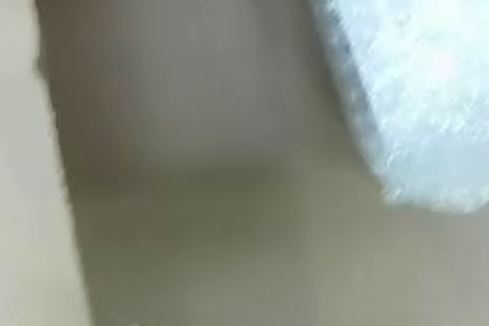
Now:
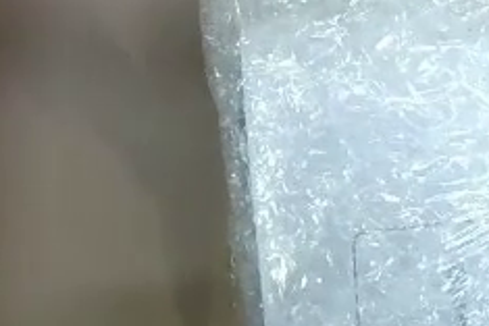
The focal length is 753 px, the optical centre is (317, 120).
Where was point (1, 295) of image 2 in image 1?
[136, 64]
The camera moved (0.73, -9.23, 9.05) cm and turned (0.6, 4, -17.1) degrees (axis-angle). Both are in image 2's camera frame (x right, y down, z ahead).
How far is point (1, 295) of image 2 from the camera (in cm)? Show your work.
In image 1: (136, 64)
Lens distortion: too large to triangulate
Estimated depth: about 19.7 cm
